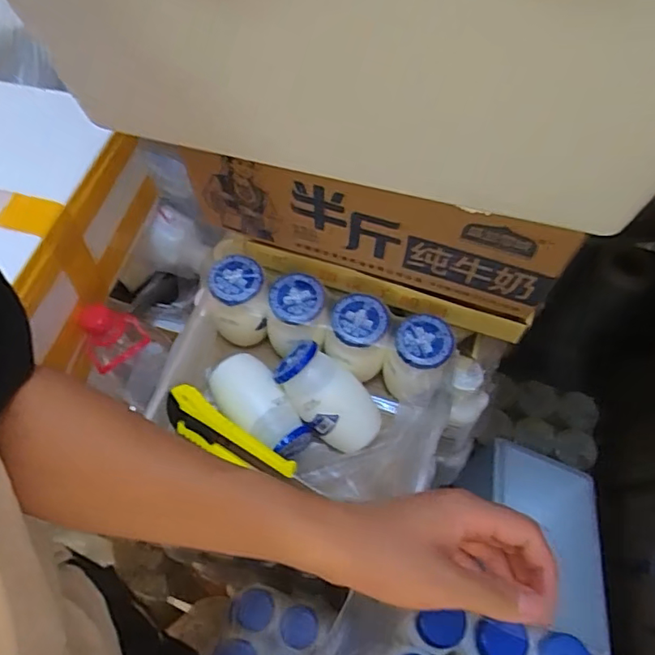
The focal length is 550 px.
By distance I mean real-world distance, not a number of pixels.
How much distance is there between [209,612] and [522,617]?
1.04 metres

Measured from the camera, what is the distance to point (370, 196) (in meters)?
0.36

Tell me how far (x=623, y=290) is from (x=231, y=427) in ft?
3.43

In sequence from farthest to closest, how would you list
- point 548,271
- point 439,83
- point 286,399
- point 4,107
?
point 4,107
point 286,399
point 548,271
point 439,83

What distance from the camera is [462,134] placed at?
0.920ft

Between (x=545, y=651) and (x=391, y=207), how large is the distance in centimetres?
36.9

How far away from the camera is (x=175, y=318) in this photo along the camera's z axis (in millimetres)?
748

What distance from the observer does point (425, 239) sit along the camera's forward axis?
0.39m

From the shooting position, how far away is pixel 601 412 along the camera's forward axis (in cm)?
116.3

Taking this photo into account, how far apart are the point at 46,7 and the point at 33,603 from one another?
0.33 metres

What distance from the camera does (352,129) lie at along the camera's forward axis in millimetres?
298

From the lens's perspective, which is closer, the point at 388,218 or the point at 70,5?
the point at 70,5

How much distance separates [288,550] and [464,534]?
0.326ft

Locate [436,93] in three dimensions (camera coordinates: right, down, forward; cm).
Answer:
(5.2, -11.1, 25.9)

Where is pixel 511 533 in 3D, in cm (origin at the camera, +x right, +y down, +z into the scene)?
(10.5, 11.8, 31.3)

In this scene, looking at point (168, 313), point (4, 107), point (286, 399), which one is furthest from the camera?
point (168, 313)

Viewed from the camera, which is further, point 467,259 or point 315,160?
point 467,259

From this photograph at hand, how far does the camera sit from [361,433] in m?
0.47

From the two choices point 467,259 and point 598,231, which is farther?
point 467,259

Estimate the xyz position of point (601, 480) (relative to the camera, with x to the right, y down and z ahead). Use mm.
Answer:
(542, 303, 1086)

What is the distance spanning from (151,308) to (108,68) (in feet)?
1.49

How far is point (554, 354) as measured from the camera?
131.3 cm

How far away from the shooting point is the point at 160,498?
1.032 ft
